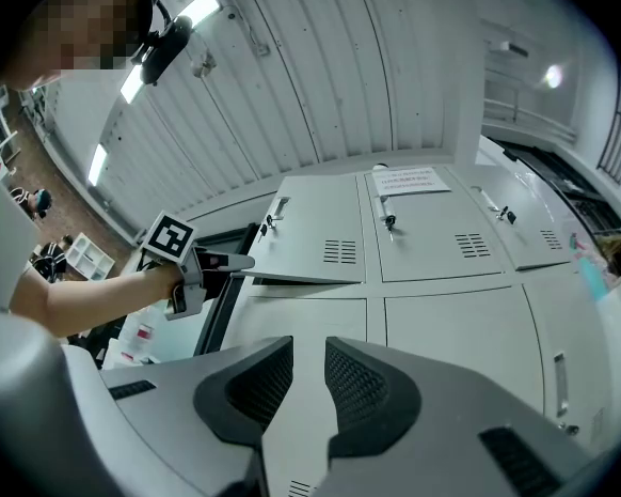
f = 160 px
**How much distance separates the camera from the spot at (x=218, y=129)?**
about 1296 mm

**Depth estimate for the spot at (x=168, y=296), please.**
about 194 mm

**In this picture, how far from the camera is the spot at (x=239, y=211)?**
about 1760 mm

**What's the depth of the spot at (x=365, y=167) in this frame?**
about 1313 mm

